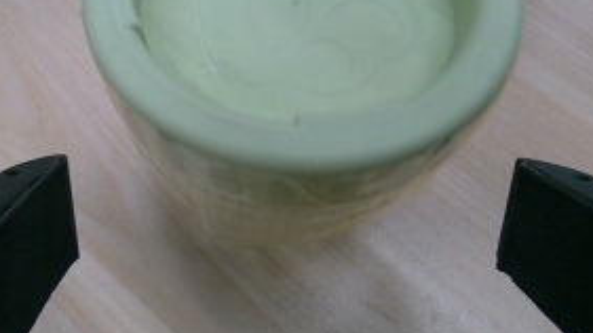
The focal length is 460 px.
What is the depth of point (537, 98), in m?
0.160
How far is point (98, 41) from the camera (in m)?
0.079
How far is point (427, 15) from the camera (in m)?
0.090
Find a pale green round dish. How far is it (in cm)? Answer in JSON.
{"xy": [302, 13], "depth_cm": 9.0}
